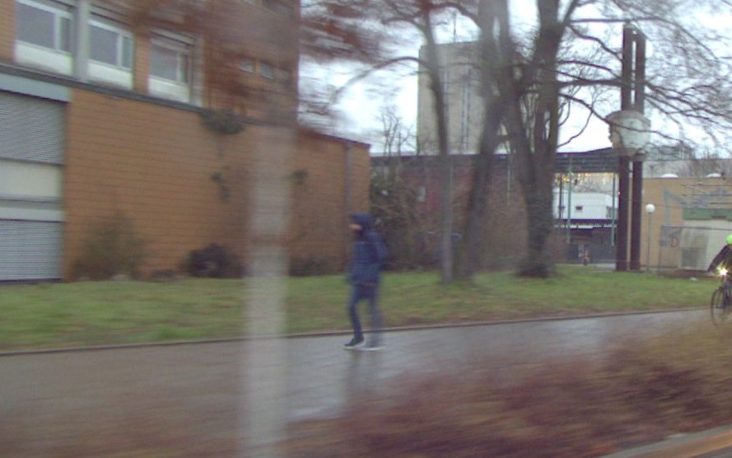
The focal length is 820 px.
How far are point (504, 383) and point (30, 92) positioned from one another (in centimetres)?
1737

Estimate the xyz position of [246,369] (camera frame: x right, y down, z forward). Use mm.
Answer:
(-1251, 1448, 8970)

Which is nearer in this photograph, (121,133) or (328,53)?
(328,53)

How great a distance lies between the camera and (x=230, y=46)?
4.86 metres

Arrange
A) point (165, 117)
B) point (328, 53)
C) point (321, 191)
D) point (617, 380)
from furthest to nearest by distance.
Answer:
point (321, 191) > point (165, 117) > point (617, 380) > point (328, 53)

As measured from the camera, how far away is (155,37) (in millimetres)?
5321

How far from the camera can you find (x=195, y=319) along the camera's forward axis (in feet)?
39.2

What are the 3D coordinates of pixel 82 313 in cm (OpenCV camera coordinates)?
(-383, 114, 1189)

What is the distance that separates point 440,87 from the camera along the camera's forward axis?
17.6 metres

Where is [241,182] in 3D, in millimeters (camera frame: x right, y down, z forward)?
(-3721, -1366, 25989)

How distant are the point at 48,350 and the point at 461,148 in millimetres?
24001

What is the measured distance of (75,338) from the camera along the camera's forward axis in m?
10.3

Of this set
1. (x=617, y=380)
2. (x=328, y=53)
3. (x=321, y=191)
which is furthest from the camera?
(x=321, y=191)

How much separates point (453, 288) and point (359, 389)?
9690 mm

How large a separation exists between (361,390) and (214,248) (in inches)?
702

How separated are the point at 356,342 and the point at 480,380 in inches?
154

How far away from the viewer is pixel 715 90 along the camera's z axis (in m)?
17.5

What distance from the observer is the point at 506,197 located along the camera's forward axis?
97.4ft

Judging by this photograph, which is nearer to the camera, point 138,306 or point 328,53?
point 328,53

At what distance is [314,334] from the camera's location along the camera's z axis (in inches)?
454

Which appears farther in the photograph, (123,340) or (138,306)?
(138,306)

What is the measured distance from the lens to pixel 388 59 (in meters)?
4.88

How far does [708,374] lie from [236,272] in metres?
18.8
